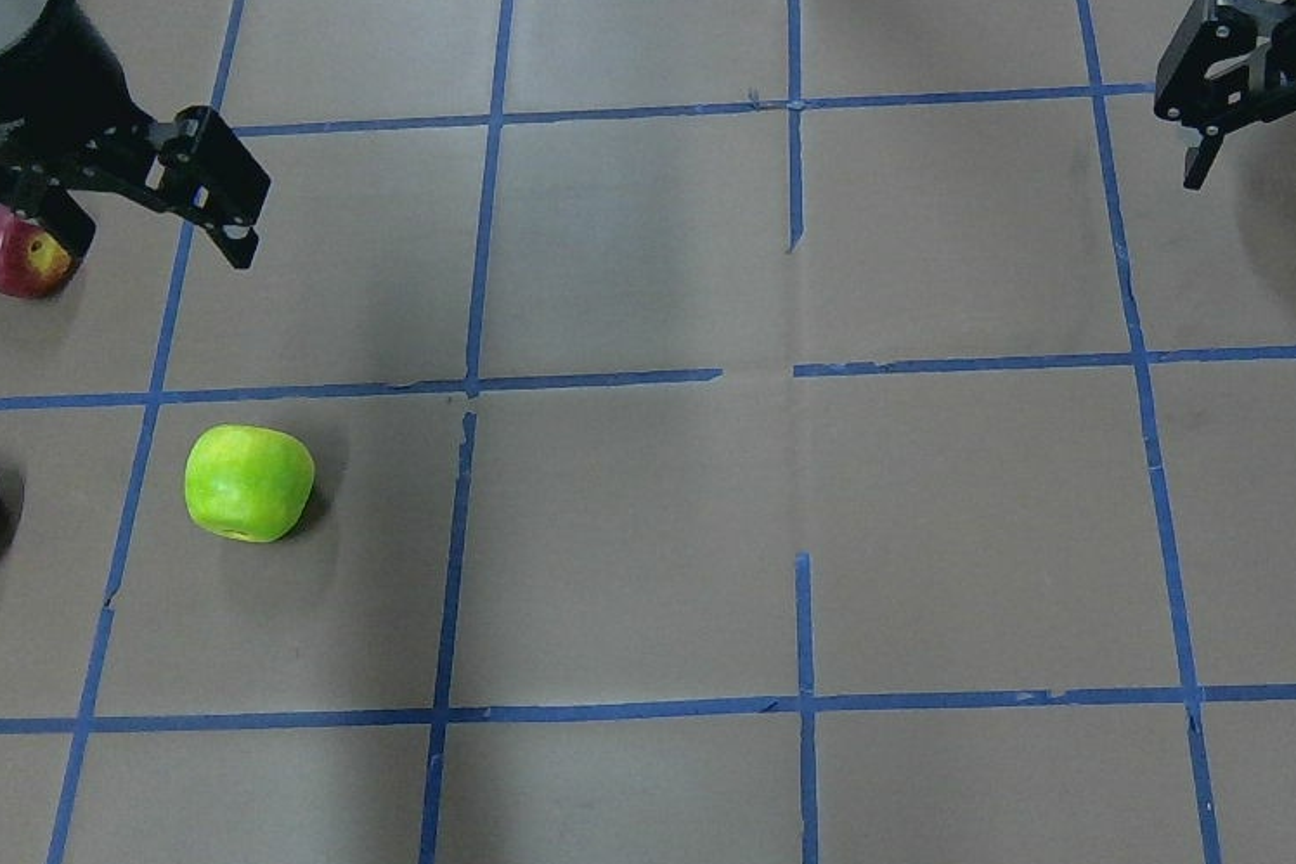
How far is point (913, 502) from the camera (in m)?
0.836
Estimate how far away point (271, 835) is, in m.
0.770
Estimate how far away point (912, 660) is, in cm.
79.4
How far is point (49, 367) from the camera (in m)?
0.917
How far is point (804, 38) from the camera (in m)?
1.005
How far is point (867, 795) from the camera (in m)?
0.760
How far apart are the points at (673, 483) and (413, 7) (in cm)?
50.2
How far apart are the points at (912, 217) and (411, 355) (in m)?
0.395
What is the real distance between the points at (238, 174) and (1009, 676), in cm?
54.3
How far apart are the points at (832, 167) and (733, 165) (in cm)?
7.8
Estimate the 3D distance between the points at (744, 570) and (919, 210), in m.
0.315
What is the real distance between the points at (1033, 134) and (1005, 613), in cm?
38.5
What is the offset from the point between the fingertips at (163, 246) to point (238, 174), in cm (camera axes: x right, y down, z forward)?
6.4, -2.9, -5.4
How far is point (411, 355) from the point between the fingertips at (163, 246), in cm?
26.9
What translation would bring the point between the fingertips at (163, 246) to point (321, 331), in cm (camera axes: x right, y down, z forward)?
-1.8, 3.2, 27.3
